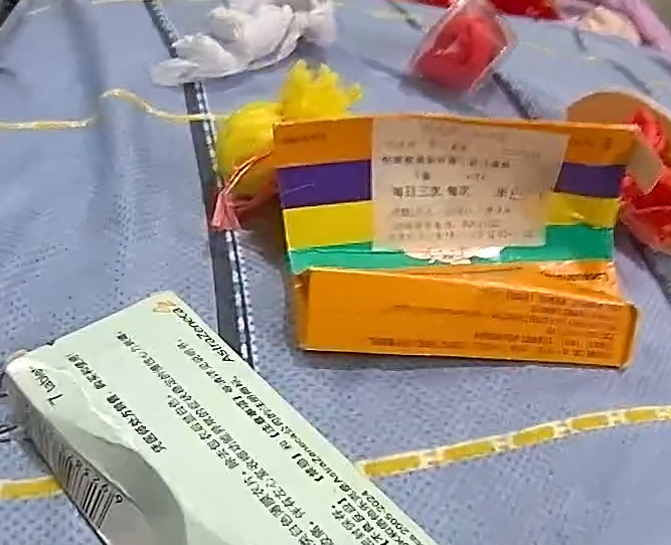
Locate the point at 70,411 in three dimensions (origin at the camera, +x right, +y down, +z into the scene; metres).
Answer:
(-0.052, 0.026, 0.112)

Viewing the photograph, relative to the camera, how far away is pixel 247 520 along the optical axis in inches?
3.95

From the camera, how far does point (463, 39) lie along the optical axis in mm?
273

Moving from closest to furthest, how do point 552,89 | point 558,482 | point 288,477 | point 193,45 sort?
point 288,477 < point 558,482 < point 193,45 < point 552,89

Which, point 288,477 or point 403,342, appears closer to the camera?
point 288,477

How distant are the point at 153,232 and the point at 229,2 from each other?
0.154m

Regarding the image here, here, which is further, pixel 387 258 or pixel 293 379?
pixel 387 258

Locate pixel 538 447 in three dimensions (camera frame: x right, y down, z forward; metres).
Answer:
(0.054, 0.043, 0.150)

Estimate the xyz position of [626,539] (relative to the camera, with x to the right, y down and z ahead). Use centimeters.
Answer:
(7.6, 6.3, 13.4)

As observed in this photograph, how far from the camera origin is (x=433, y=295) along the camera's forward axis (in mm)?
157

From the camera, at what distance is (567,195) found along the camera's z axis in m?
0.176

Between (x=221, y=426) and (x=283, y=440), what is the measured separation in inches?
0.48

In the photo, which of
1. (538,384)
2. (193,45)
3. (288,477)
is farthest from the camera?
(193,45)

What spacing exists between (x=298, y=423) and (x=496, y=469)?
56mm

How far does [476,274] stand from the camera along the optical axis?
0.173 meters

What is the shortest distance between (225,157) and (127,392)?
0.092 meters

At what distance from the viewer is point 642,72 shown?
0.433m

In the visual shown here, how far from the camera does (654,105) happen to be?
216 millimetres

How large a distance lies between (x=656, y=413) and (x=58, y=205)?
19.7 centimetres

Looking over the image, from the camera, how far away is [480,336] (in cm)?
16.3

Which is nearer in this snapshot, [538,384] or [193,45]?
[538,384]

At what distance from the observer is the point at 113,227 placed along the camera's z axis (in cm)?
18.2

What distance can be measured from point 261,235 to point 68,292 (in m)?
0.061
